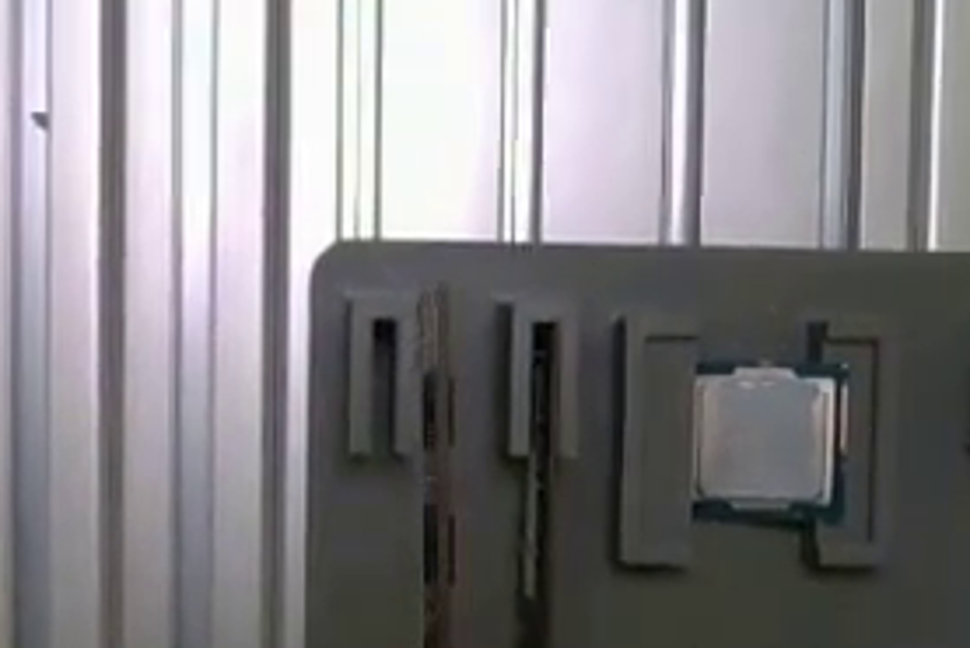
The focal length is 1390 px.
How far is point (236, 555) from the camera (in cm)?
33.7
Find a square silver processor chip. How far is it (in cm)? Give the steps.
Position in the image: (765, 422)
Edge pixels: (695, 441), (842, 441)
Size in pixels = 842 - 695 = 147 px
Actual size ≈ 3.3 cm
Depth = focal length × actual size / size in pixels = 1390 × 3.3 / 147 = 31.2 cm
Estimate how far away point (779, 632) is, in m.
0.332
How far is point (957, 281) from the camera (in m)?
0.329
